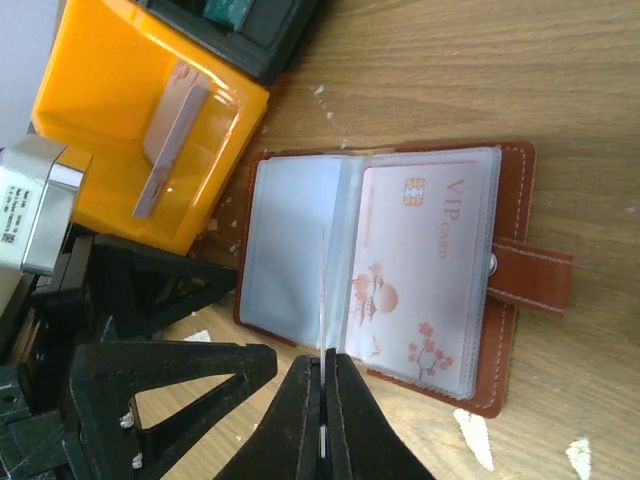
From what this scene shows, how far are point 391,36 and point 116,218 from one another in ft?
0.611

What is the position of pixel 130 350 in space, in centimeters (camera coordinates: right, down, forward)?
(-6.9, 3.9, 14.0)

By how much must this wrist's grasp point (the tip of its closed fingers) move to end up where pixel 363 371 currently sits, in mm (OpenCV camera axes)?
(19, 27, 85)

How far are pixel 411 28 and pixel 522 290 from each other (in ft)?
0.429

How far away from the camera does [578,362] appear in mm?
131

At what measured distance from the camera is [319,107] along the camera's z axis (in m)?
0.217

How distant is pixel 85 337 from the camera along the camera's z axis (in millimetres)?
174

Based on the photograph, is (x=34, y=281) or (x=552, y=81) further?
(x=34, y=281)

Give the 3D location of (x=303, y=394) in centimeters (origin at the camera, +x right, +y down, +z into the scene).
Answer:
(-0.3, 2.8, 7.1)

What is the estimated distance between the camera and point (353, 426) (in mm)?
60

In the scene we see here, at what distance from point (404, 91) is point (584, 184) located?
0.088 m

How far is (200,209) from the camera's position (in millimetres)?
229

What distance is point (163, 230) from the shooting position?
0.764 feet

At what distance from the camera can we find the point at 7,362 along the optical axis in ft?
0.433

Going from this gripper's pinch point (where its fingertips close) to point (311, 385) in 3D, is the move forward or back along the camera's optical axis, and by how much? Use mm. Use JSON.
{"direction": "back", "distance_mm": 17}

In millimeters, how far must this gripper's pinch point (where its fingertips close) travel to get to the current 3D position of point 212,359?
73

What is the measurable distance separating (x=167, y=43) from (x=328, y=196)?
10.9cm

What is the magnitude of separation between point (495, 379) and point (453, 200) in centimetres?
6.9

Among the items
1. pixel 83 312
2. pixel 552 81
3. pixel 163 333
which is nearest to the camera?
pixel 552 81

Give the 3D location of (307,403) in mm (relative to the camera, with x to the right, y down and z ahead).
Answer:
(-3, 29, 70)

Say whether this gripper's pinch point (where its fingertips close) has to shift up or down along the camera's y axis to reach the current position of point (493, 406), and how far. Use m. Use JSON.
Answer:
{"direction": "down", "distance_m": 0.028}

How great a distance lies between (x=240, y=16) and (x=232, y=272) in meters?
0.141

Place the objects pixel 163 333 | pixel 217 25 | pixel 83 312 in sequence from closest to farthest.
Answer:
pixel 83 312
pixel 217 25
pixel 163 333

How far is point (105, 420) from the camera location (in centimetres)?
12.9

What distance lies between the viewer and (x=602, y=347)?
0.127m

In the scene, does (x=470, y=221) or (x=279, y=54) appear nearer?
(x=470, y=221)
